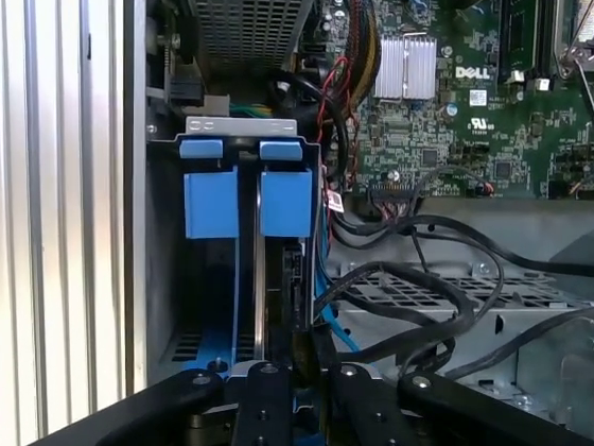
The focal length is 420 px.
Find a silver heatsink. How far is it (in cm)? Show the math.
Position in the image: (405, 76)
Endpoints: (405, 36), (405, 98)
Span in the image = 98 − 36 = 62 px
True span ≈ 4.4 cm
Depth = focal length × true span / span in the image = 420 × 4.4 / 62 = 29.8 cm
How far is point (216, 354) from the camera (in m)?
0.214
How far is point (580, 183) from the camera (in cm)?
32.5
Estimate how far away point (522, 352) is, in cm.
23.9
